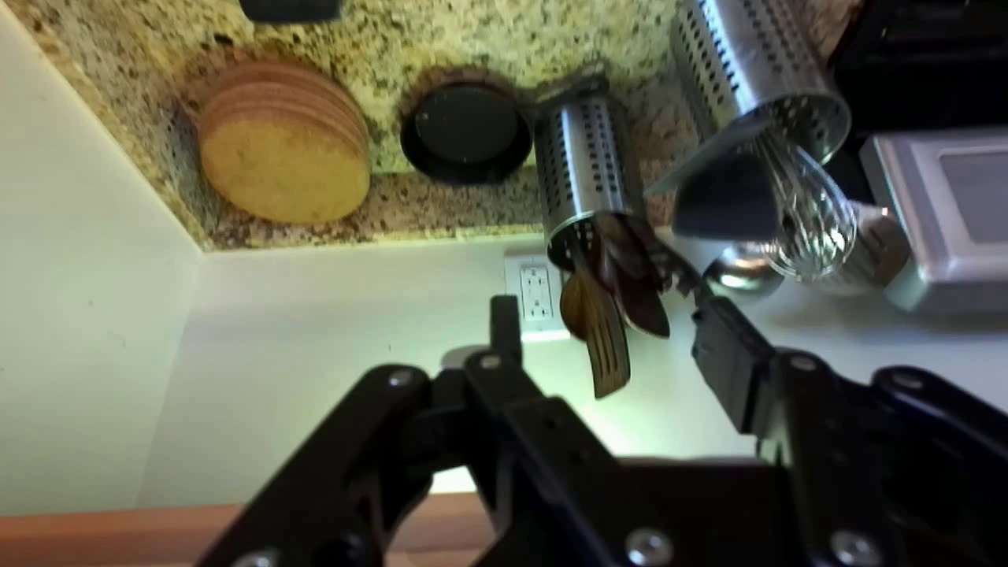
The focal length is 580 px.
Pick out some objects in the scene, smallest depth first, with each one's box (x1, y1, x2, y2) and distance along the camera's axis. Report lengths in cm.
1. black plastic object: [672, 151, 781, 241], 45.6 cm
2. perforated metal utensil holder: [673, 0, 851, 163], 51.2 cm
3. metal whisk: [753, 128, 857, 280], 52.1 cm
4. metal ladle: [703, 242, 784, 302], 55.8 cm
5. silver toaster: [860, 128, 1008, 313], 56.6 cm
6. wooden slotted spatula: [568, 232, 630, 399], 59.4 cm
7. perforated metal utensil holder: [535, 93, 646, 271], 62.8 cm
8. round wooden coaster: [201, 107, 369, 224], 63.7 cm
9. black plastic object: [830, 0, 1008, 146], 64.2 cm
10. white electrical outlet: [504, 252, 570, 342], 69.8 cm
11. black plastic object: [401, 83, 532, 185], 71.1 cm

